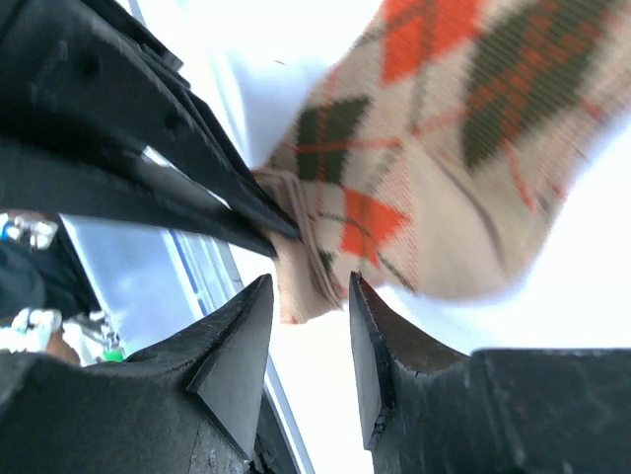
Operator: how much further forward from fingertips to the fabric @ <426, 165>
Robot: 0.6 inches
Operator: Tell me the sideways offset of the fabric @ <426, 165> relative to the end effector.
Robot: 1.5 inches to the right
